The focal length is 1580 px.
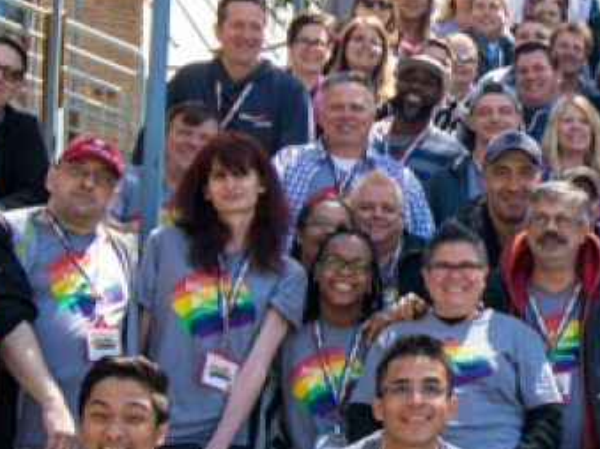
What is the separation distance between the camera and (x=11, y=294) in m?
5.03

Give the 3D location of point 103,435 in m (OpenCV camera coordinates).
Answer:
(-0.52, 0.58, 4.43)

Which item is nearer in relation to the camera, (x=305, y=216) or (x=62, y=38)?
(x=305, y=216)

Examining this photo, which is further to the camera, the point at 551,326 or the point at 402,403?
the point at 551,326

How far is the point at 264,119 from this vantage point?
23.1ft

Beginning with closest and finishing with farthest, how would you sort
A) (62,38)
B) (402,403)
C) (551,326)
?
(402,403) → (551,326) → (62,38)

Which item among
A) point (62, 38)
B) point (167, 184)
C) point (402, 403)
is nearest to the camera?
point (402, 403)

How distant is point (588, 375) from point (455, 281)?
591 millimetres

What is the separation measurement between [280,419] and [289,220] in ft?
2.27

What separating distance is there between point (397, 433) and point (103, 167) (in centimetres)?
142

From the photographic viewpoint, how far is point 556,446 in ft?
17.0

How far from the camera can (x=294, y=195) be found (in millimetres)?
6436

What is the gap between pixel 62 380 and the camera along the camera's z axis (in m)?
5.12

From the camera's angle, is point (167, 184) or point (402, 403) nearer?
point (402, 403)

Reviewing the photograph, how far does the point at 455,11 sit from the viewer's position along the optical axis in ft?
34.2

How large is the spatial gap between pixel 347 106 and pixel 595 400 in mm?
1780

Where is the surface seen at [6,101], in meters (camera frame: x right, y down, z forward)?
(-1.06, -0.45, 6.07)

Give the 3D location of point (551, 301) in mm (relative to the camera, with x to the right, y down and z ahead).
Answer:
(889, 273, 5573)

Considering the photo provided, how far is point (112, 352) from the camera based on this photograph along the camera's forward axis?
5.16 meters

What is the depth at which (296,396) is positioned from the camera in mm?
5391

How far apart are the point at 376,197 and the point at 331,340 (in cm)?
80

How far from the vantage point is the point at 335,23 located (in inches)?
356

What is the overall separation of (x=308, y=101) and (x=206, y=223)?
1.90 meters
